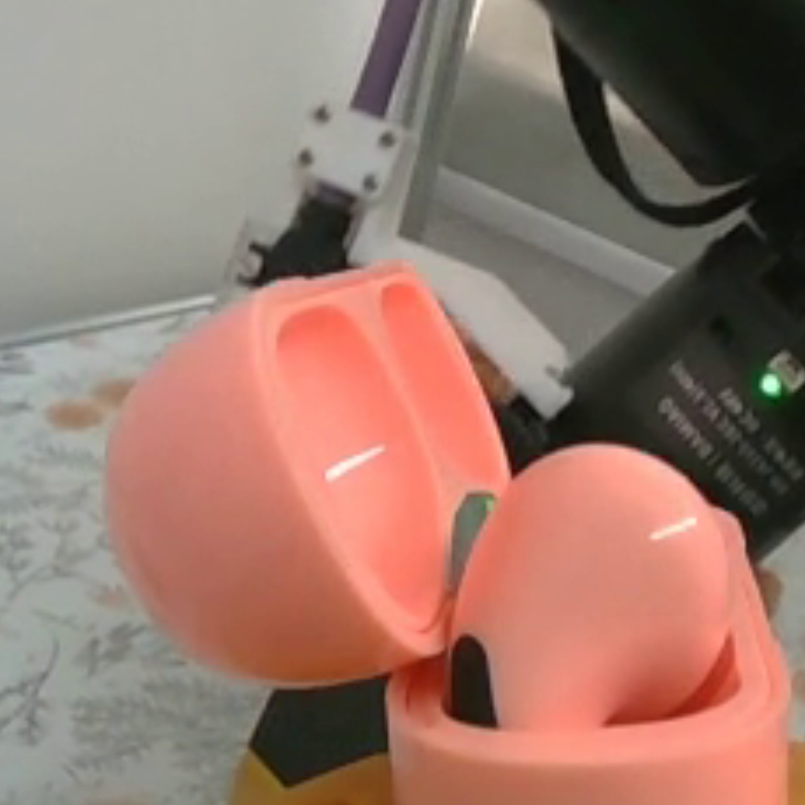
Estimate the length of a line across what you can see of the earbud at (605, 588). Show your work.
Physical size ≈ 1.4 cm
Edges: (460, 588), (733, 588)
Size in the image = 733 - 460 = 273 px
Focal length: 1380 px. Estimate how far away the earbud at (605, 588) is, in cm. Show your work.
Depth = focal length × physical size / size in the image = 1380 × 1.4 / 273 = 7.1 cm
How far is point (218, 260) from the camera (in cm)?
95.2
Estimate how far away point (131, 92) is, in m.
0.836
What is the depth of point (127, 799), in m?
0.479
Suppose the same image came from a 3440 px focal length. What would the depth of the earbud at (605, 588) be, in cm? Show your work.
Depth = focal length × physical size / size in the image = 3440 × 1.4 / 273 = 17.6 cm
